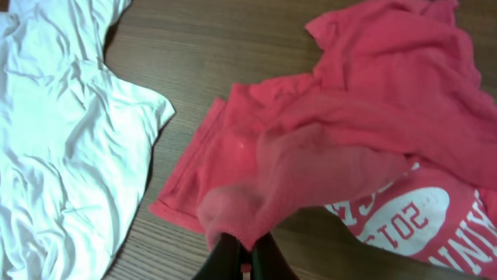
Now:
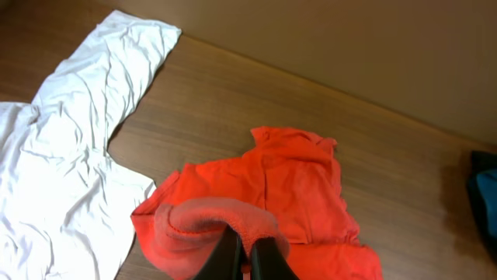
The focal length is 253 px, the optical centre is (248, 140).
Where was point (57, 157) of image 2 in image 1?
[45, 76]
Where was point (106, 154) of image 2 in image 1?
[102, 66]
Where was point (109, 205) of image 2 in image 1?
[117, 131]
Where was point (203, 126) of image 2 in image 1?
[225, 12]
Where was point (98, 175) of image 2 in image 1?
[94, 94]
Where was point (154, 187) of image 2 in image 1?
[169, 106]
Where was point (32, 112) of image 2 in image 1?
[8, 22]
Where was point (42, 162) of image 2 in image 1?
[30, 84]
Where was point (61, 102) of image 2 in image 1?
[37, 3]
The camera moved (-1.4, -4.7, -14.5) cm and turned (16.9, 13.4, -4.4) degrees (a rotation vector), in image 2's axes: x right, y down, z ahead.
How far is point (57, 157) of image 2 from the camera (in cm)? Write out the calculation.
Same point in image 1: (45, 76)
Lens distortion: small
Without the rotation = (45, 76) rotated by (-16.9, -13.4, 4.4) degrees = (-59, 125)
Shift in x = -59 - 57 = -116 px
Pixels from centre = -59 - 248 = -307 px
Depth = (focal length × move right - pixels from centre × move ahead) / shift = (253 × (-1.4) - (-307) × (-14.5)) / (-116) = (-354.2 - 4451.5) / (-116) = -4805.7 / (-116) = 41.4 cm
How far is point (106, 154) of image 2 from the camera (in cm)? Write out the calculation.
Same point in image 1: (102, 66)
Lens distortion: small
Without the rotation = (102, 66) rotated by (-16.9, -13.4, 4.4) degrees = (25, 122)
Shift in x = 25 - 106 = -81 px
Pixels from centre = 25 - 248 = -223 px
Depth = (focal length × move right - pixels from centre × move ahead) / shift = (253 × (-1.4) - (-223) × (-14.5)) / (-81) = (-354.2 - 3233.5) / (-81) = -3587.7 / (-81) = 44.3 cm
